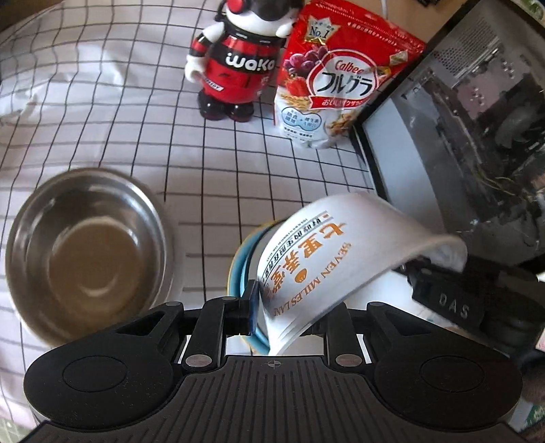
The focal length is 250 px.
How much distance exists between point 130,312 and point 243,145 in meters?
0.273

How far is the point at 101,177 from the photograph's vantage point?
0.198m

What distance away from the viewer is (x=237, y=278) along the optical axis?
217 millimetres

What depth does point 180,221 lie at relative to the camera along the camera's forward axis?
0.289 meters

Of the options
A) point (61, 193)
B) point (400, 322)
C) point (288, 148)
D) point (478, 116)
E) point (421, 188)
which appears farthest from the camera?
point (288, 148)

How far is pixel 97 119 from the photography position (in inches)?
11.34

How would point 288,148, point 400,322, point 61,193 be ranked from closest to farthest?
point 400,322 → point 61,193 → point 288,148

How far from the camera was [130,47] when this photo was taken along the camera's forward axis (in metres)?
0.267

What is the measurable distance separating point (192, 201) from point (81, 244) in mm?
147

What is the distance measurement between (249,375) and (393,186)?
39.4 centimetres

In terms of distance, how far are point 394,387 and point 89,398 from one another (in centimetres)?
7.3

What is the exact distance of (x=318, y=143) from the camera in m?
0.401

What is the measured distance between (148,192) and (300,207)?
0.711 ft

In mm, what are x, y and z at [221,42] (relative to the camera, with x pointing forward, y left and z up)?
(243, 62, 218)

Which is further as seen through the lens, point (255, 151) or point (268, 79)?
point (255, 151)

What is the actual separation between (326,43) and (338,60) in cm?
3.7

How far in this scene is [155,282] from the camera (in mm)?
201

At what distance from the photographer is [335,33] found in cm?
23.7

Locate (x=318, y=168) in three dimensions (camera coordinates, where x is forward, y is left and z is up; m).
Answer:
(0.405, -0.074, 0.093)

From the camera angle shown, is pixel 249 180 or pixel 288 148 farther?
pixel 288 148

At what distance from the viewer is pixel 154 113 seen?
0.327 metres

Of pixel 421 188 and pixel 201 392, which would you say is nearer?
pixel 201 392

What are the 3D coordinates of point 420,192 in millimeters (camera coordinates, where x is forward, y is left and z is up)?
(327, -217, 48)
